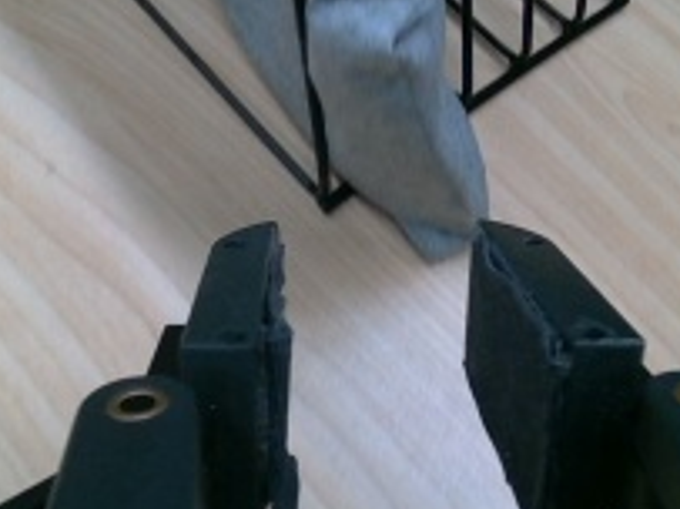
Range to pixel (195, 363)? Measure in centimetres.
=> Roughly 7.3 centimetres from the viewpoint.
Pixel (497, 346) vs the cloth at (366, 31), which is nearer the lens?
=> Pixel (497, 346) is nearer.
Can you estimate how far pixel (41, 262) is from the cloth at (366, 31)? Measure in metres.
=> That's roughly 0.106 metres.
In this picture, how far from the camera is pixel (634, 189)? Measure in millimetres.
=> About 247 millimetres from the camera.
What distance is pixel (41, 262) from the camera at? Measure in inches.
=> Maybe 7.7 inches.
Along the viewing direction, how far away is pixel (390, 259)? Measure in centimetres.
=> Roughly 21.6 centimetres from the viewpoint.
